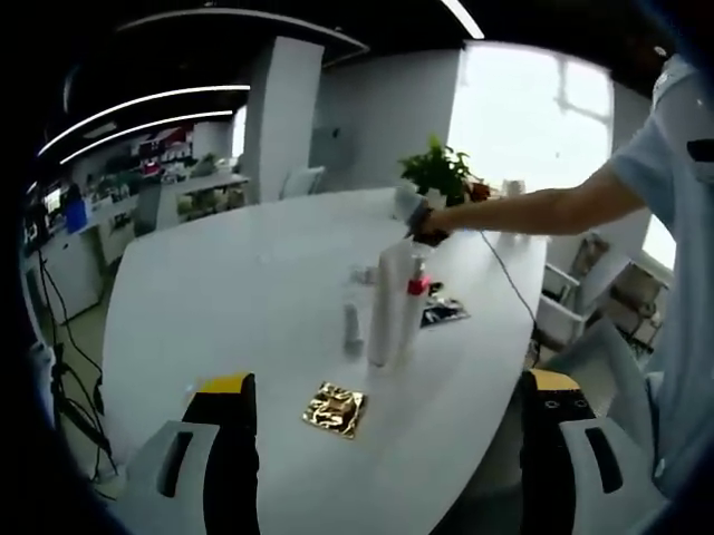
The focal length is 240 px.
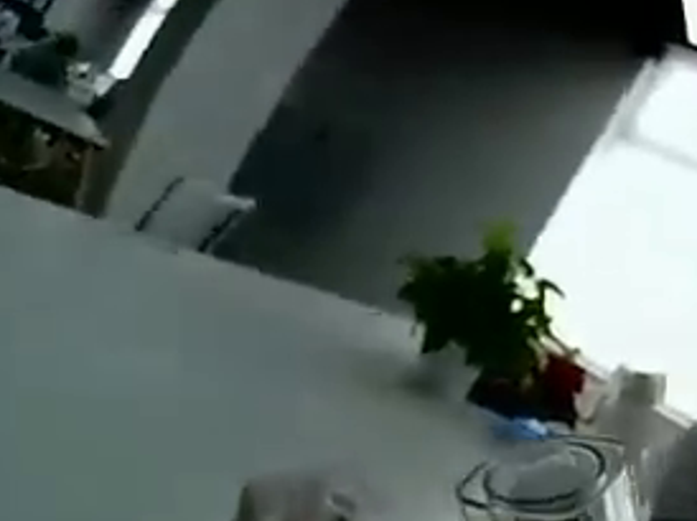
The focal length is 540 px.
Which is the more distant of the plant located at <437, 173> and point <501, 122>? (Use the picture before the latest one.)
Point <501, 122>
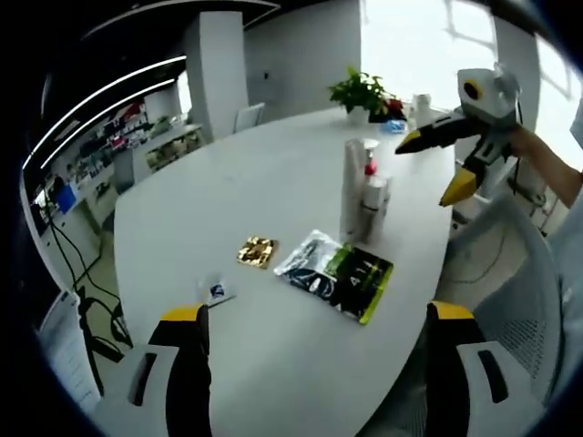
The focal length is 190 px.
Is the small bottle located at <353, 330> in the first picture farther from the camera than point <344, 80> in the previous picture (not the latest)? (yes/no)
No
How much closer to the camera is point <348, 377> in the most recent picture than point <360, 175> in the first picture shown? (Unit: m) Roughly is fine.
2.7 m
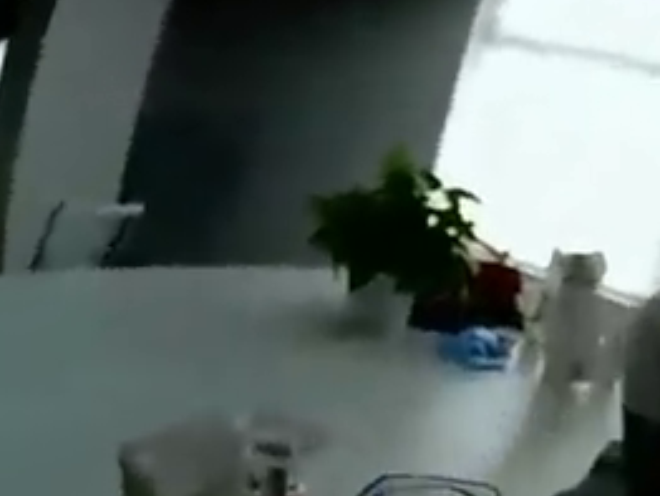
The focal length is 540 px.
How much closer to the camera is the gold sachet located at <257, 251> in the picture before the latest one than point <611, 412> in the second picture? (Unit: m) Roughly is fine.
0.6 m
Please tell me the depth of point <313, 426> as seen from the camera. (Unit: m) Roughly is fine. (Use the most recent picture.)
0.6 m
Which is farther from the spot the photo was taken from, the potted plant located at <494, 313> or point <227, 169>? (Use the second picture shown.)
Point <227, 169>
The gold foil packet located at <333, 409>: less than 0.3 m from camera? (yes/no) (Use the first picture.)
Yes
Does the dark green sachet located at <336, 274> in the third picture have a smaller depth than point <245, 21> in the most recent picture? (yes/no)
Yes
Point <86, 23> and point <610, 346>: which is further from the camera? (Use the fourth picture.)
Point <86, 23>
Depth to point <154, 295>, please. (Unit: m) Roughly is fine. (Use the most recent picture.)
1.0 m
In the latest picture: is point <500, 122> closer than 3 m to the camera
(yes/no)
Yes
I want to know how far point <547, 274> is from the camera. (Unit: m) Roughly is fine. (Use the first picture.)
1.4 m
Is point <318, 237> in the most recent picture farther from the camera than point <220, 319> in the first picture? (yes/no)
Yes
